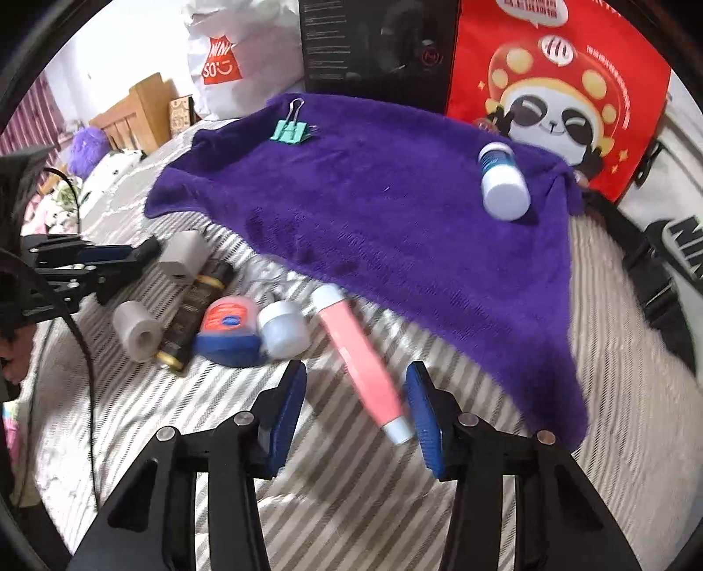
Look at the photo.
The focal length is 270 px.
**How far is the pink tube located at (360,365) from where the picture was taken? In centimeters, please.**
~12.4 centimeters

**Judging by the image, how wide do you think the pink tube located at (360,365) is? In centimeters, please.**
~1.7 centimeters

